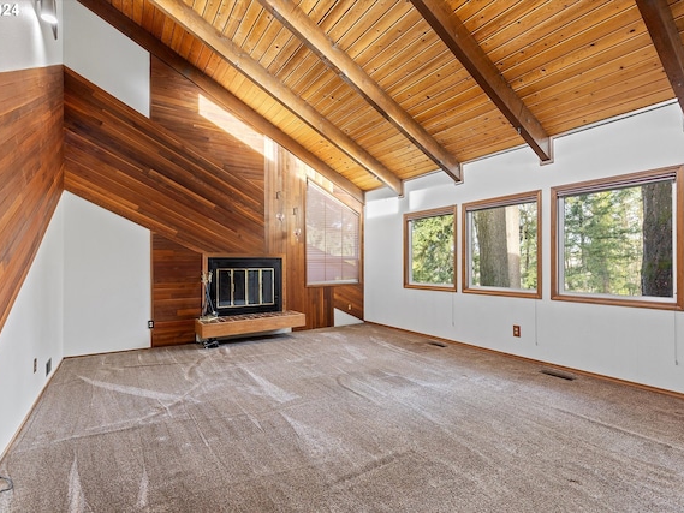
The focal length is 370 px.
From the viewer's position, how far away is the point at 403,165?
557 centimetres

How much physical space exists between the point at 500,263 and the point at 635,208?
1.53 metres

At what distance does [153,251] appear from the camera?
4.93 m

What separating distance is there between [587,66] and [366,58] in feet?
6.61

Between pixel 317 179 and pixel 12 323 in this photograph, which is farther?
pixel 317 179

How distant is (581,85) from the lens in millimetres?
3289

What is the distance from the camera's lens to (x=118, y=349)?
4714mm

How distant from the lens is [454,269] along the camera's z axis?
5.11 m

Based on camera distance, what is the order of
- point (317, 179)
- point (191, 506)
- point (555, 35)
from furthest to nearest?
1. point (317, 179)
2. point (555, 35)
3. point (191, 506)

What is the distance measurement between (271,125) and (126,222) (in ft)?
8.17

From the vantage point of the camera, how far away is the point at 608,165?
3496 mm

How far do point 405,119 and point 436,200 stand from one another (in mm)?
1417

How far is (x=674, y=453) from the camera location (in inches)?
84.3

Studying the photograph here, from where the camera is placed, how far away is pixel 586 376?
3585mm

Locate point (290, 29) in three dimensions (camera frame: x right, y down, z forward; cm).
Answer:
(-49, -215, 354)

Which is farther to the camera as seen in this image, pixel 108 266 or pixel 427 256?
pixel 427 256

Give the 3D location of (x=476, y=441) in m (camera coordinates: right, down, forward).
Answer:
(0.84, 1.16, 2.31)

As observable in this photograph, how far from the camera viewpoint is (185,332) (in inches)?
202

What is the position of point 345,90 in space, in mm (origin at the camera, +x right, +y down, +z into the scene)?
(47, -1973, 4438)

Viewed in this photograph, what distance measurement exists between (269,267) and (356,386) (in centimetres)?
288

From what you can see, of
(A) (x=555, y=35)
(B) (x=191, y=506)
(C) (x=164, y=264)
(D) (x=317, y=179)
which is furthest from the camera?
(D) (x=317, y=179)

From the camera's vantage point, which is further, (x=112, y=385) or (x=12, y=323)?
(x=112, y=385)

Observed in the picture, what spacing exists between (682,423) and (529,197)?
8.16 feet
